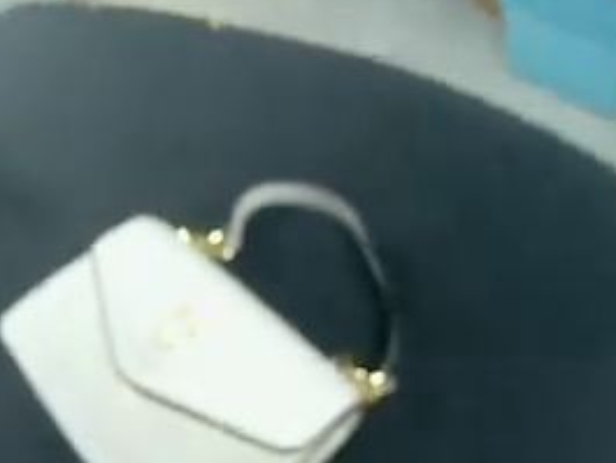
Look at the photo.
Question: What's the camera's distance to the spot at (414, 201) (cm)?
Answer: Around 38.3 cm.

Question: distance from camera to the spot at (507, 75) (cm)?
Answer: Somewhere near 171.5 cm.

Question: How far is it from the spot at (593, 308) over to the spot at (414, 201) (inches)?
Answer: About 6.3 in, straight-line.

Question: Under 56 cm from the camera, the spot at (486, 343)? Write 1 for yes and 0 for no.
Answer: 1

